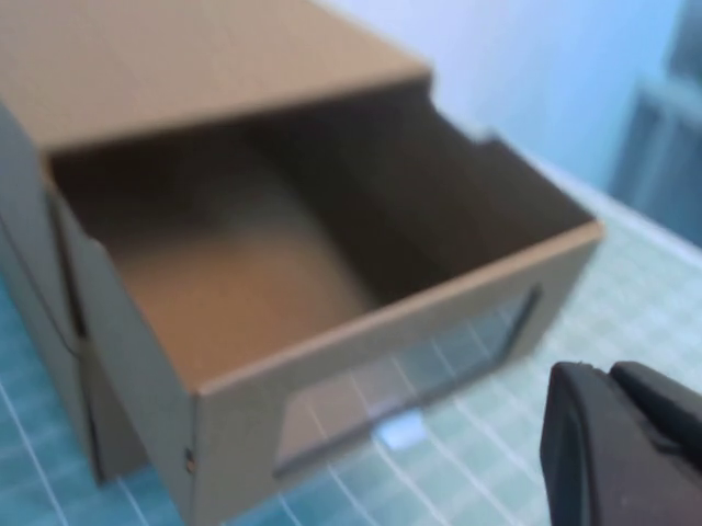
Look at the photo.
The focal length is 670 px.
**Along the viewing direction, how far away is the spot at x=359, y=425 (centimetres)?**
41 centimetres

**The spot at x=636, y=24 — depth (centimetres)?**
116 centimetres

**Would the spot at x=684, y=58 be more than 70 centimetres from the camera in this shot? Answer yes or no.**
yes

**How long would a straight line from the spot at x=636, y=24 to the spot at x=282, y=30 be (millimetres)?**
870 millimetres

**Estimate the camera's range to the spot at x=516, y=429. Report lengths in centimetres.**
59 centimetres

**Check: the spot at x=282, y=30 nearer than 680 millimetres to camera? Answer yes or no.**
yes

